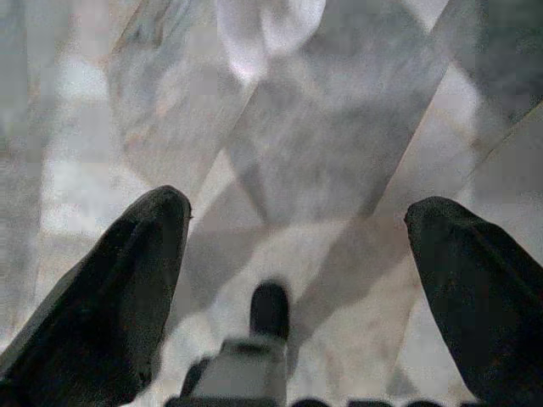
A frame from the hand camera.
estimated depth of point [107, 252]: 0.07 m
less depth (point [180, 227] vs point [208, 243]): Point [180, 227]
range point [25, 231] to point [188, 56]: 0.47 m
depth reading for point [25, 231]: 0.67 m
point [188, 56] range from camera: 0.67 m
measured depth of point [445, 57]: 0.62 m
